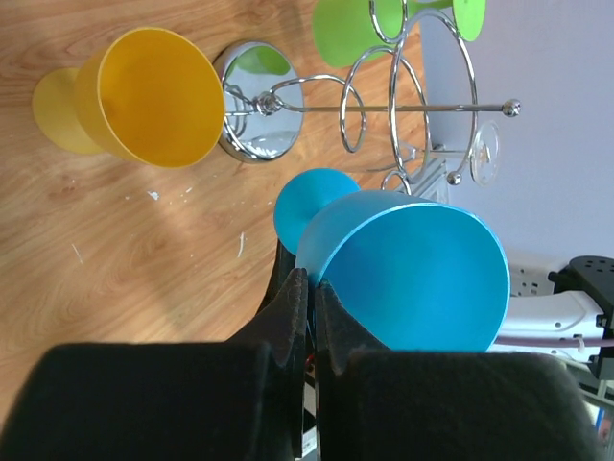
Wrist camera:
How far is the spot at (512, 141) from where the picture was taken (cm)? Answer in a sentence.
The distance between the lens and the spot at (512, 141) is 78.9 cm.
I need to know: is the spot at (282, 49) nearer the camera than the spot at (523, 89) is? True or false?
true
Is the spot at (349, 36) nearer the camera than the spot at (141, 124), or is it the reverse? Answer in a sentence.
Of the spot at (349, 36) and the spot at (141, 124), the camera is closer to the spot at (141, 124).
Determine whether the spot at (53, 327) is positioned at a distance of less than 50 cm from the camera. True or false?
true
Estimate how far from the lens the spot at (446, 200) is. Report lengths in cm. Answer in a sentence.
The image puts the spot at (446, 200) at a depth of 98.2 cm.
